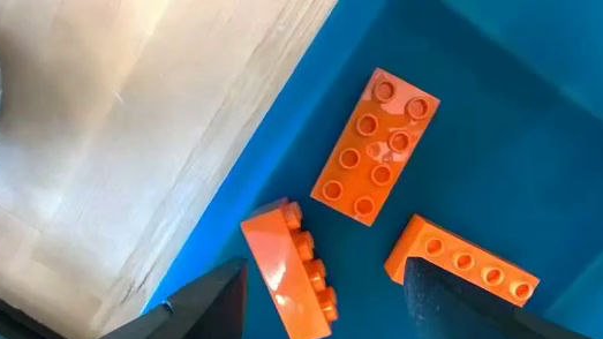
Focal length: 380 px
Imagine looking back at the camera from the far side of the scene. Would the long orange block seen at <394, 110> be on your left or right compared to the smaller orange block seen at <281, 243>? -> left
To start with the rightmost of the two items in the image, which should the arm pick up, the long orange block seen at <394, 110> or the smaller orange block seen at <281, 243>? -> the long orange block
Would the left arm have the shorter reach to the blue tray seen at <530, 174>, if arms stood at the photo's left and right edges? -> no
